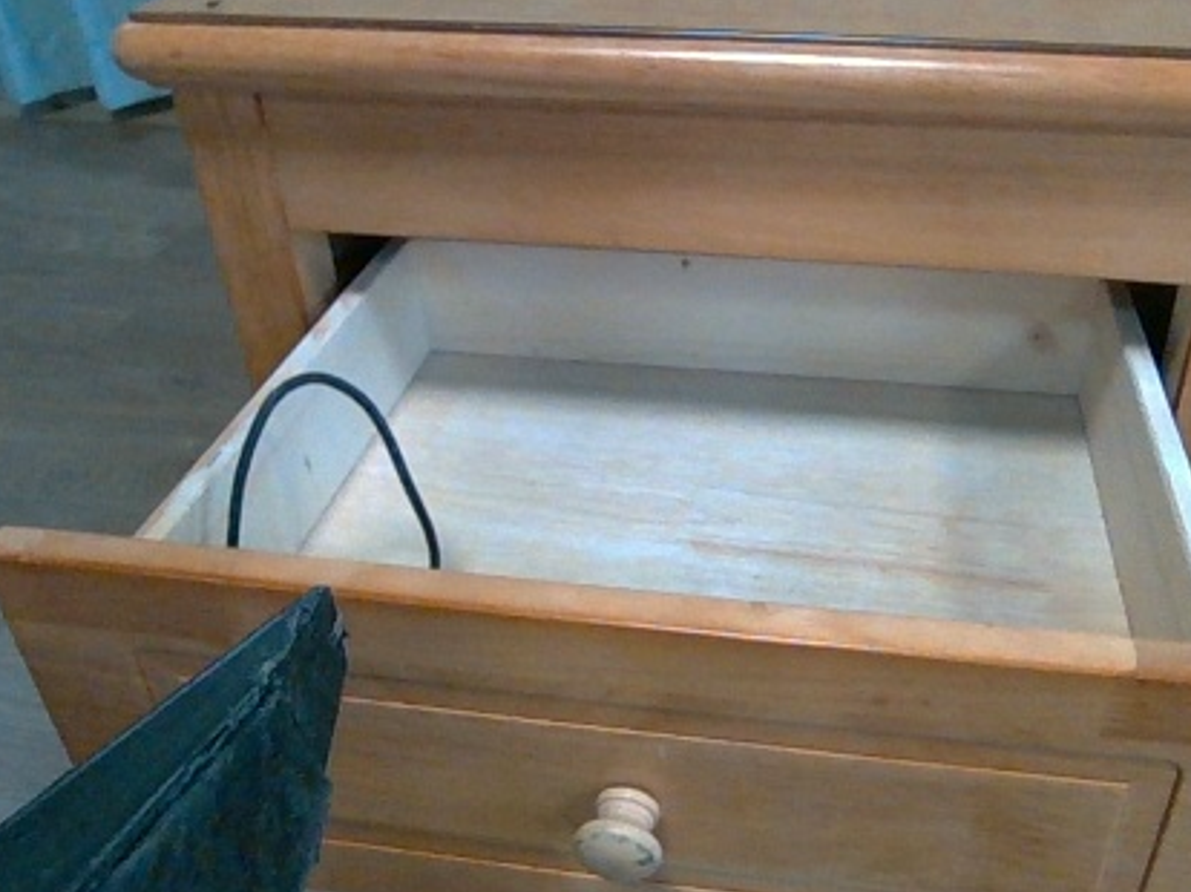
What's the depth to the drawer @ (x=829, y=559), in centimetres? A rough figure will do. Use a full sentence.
Looking through the camera, the drawer @ (x=829, y=559) is about 47cm away.
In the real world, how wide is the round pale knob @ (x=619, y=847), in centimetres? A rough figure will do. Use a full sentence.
Side to side, the width of the round pale knob @ (x=619, y=847) is about 2cm.
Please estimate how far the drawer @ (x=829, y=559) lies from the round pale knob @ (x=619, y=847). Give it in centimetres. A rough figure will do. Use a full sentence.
The round pale knob @ (x=619, y=847) lies at a distance from the drawer @ (x=829, y=559) of about 18cm.
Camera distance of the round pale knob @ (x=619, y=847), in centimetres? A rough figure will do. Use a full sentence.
In camera coordinates, the round pale knob @ (x=619, y=847) has a depth of 31cm.
